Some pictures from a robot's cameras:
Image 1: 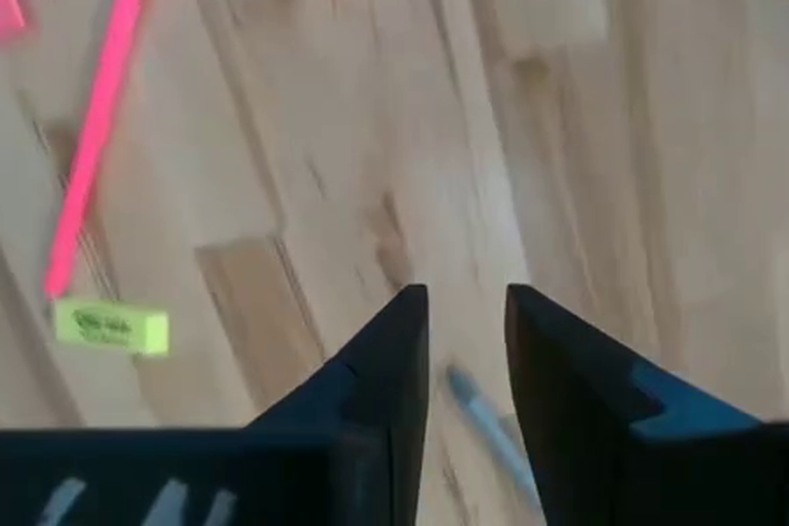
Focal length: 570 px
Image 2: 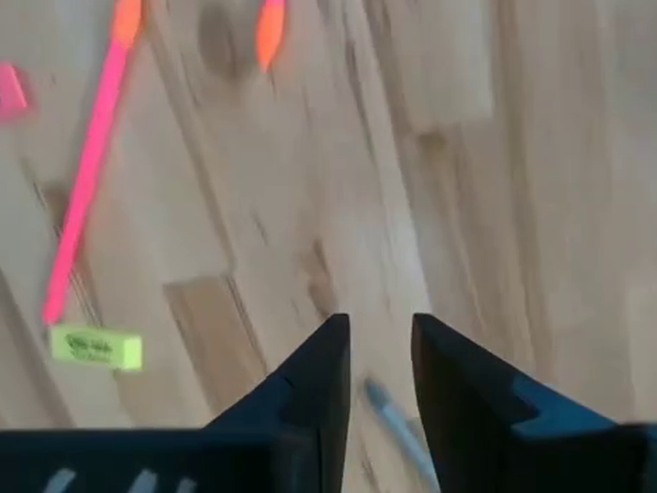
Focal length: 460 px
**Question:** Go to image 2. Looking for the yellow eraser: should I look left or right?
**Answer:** Left.

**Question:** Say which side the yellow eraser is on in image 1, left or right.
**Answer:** Left.

